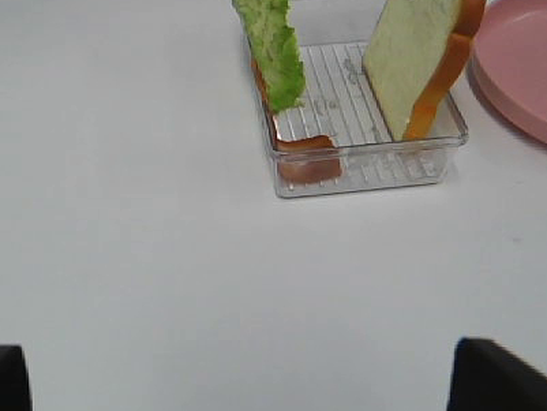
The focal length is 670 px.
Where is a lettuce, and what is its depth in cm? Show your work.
Pixel: (259, 3)
Opposite edges: (248, 39), (288, 25)
Size in pixels = √((288 - 248)² + (39 - 25)²) = 42 px
Physical size ≈ 3.2 cm
Distance = focal length · physical size / size in pixels = 670 · 3.2 / 42 = 51.0 cm
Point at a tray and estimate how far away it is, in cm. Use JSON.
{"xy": [332, 19], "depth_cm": 57.5}
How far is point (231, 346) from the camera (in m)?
0.399
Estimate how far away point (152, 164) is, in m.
0.496
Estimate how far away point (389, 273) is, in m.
0.433
